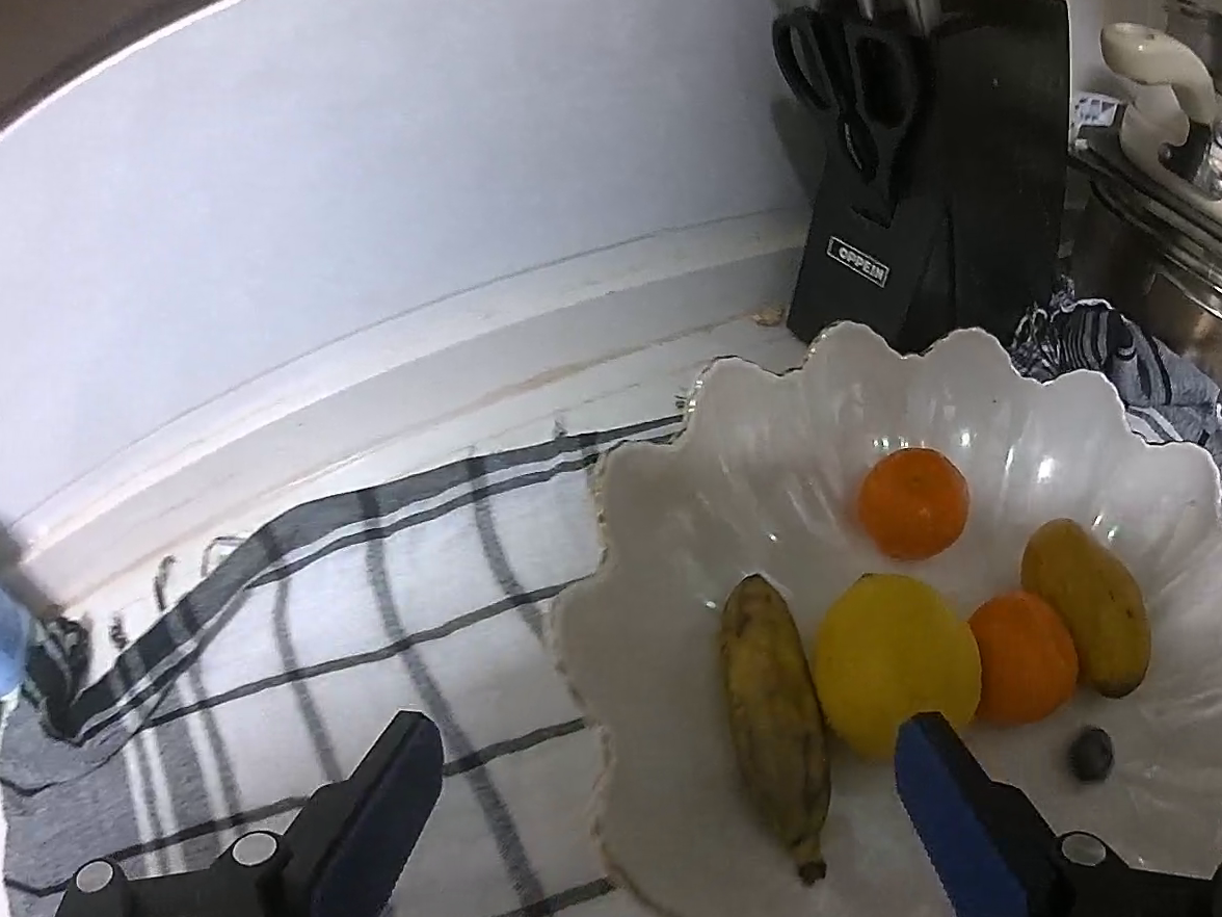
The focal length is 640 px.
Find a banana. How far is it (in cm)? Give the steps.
Pixel: (775, 709)
Edge pixels: (730, 741), (825, 721)
Size in pixels = √((825 − 730)² + (741 − 721)²) = 97 px
True size ≈ 3.0 cm
Depth = focal length × true size / size in pixels = 640 × 3.0 / 97 = 19.8 cm
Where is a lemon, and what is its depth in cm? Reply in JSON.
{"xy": [895, 662], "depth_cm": 17.9}
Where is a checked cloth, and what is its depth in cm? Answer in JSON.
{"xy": [427, 569], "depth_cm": 26.9}
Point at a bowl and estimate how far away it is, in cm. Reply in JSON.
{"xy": [884, 382], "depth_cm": 25.5}
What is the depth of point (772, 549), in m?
0.249
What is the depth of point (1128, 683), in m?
0.194
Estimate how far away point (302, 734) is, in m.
0.223
